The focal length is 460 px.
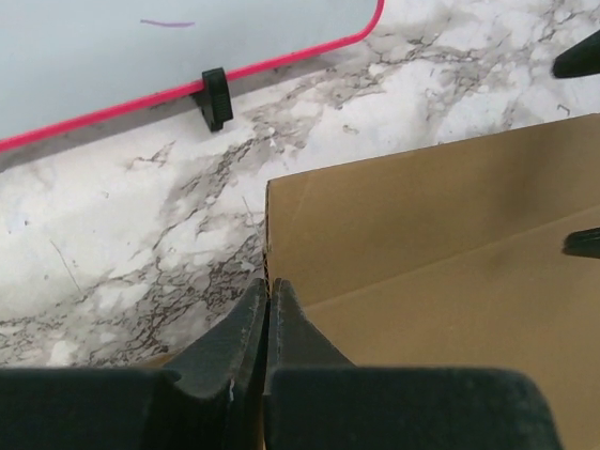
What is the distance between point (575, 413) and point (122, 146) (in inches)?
13.28

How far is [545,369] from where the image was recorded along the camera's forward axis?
27.8 centimetres

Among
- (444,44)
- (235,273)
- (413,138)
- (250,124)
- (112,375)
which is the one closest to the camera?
(112,375)

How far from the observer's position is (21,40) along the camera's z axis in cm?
21.2

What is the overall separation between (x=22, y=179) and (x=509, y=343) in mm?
285

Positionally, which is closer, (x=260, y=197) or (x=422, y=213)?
(x=422, y=213)

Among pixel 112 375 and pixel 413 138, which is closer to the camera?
pixel 112 375

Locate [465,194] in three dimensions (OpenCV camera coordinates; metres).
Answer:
(0.078, -0.015, 0.219)

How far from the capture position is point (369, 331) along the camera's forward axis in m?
0.212

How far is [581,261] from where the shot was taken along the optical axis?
10.59 inches

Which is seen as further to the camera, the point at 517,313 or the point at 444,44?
the point at 444,44

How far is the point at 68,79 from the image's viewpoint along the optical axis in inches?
9.16

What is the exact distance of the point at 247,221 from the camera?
29.3 cm

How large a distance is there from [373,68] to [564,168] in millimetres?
168

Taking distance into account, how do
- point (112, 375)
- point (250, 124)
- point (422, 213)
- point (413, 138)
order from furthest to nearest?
point (413, 138), point (250, 124), point (422, 213), point (112, 375)

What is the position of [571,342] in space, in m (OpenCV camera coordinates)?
(0.166, 0.072, 0.283)

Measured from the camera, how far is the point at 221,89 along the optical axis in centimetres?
27.2

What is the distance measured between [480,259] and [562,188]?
2.51 inches

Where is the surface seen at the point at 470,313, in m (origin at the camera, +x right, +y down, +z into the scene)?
(0.088, 0.046, 0.238)

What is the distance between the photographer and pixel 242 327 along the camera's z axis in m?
0.100

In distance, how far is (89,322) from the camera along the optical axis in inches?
9.72

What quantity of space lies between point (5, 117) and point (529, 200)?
0.876 feet

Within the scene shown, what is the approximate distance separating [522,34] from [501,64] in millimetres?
50
